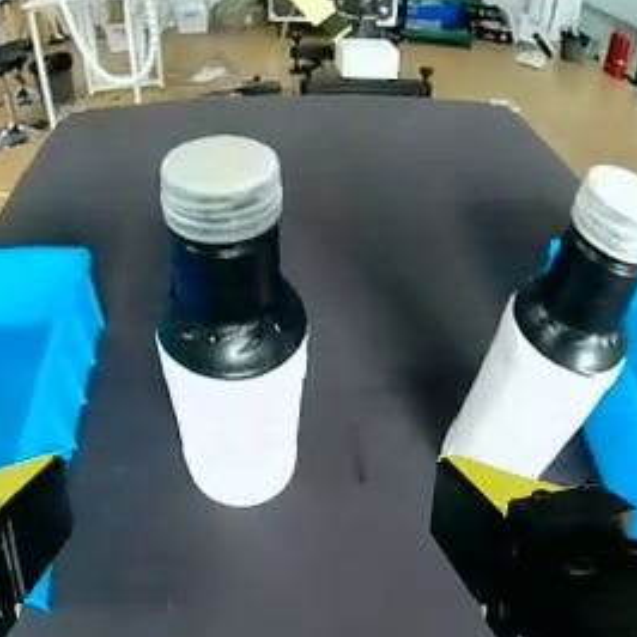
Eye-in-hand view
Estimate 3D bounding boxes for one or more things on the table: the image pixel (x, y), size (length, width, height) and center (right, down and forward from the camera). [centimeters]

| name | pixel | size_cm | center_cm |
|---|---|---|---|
| black and white bottle | [233, 334] | [4.9, 4.8, 19.6] | [-3.5, 3.1, 21.1] |

